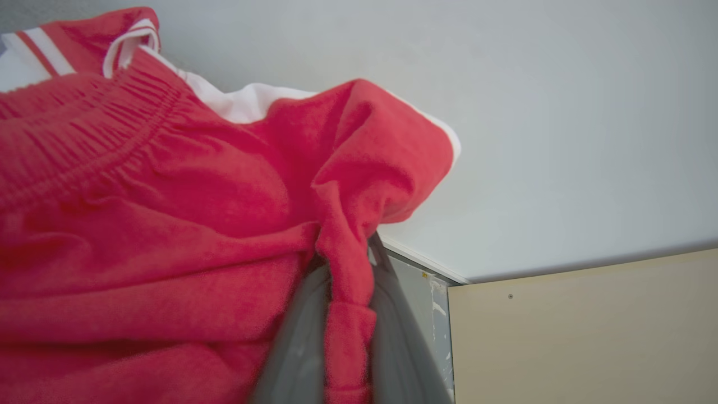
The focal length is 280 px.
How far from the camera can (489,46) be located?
26.6cm

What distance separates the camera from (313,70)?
0.308m

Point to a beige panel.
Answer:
(583, 336)

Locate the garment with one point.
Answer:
[169,214]

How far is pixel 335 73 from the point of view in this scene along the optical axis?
0.314m

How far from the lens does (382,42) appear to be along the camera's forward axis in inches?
11.56

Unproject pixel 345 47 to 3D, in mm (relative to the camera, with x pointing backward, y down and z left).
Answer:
(-296, -194, 16)

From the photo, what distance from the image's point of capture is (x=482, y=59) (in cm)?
27.5

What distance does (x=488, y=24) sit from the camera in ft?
0.835

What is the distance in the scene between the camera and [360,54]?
0.303 meters

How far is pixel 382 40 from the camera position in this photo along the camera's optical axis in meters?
0.292
